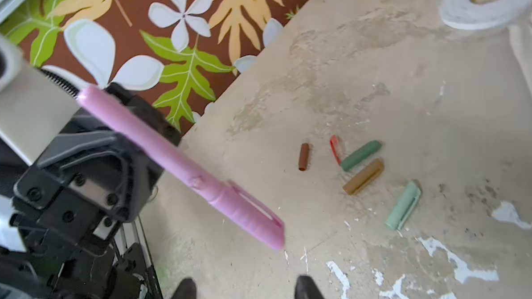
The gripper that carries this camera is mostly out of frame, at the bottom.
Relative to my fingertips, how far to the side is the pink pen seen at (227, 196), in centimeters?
left by 0.9 cm
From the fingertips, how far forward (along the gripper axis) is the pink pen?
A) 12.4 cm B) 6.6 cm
B
